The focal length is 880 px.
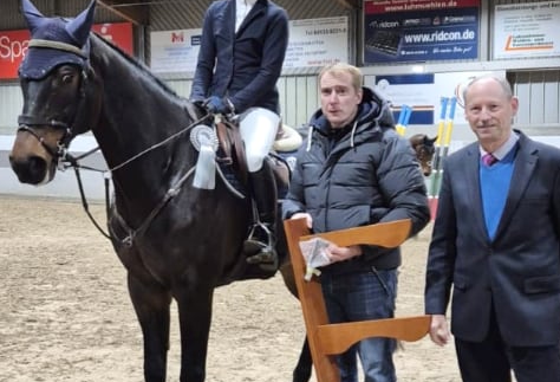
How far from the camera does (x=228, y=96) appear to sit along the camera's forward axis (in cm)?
407

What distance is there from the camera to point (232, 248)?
12.6 ft

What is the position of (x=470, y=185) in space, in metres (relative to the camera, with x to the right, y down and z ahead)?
(0.61, -0.02, 2.84)

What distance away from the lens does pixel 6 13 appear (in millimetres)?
21856

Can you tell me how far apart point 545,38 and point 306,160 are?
1394 cm

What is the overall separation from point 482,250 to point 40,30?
1.85 meters

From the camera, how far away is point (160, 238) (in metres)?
3.60

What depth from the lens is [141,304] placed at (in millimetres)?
3760

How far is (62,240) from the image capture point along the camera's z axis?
12.3 metres

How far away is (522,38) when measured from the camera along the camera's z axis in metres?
16.4

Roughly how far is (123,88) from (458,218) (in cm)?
155

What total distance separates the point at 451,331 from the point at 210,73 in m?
1.94

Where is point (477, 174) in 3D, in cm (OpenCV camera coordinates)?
(63, -5, 285)

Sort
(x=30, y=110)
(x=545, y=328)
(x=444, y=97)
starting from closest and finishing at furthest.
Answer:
(x=545, y=328)
(x=30, y=110)
(x=444, y=97)

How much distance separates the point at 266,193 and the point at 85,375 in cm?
209

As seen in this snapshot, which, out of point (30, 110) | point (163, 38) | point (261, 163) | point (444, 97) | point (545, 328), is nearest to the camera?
point (545, 328)

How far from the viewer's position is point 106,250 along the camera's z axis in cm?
1116

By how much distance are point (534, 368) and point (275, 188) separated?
164cm

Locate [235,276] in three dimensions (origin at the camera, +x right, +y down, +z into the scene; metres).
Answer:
(-0.20, 0.39, 4.01)

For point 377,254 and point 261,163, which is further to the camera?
point 261,163

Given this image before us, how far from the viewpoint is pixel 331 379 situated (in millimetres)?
3161

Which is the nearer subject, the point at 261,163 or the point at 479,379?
the point at 479,379

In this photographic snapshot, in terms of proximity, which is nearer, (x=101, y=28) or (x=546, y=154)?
(x=546, y=154)
